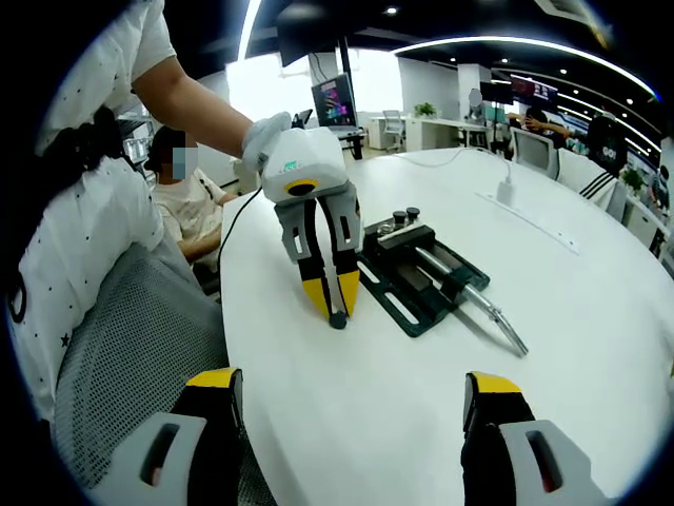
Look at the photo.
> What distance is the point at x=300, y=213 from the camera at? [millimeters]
The camera is 220 mm from the point at x=300, y=213.
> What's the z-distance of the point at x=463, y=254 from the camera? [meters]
It's about 0.300 m away.
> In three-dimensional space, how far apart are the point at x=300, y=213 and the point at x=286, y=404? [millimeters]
They're about 186 mm apart.
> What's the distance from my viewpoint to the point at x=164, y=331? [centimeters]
Estimated at 18.1 cm.
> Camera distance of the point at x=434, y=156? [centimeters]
76.3 cm, roughly.
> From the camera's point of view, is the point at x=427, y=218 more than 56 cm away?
No.
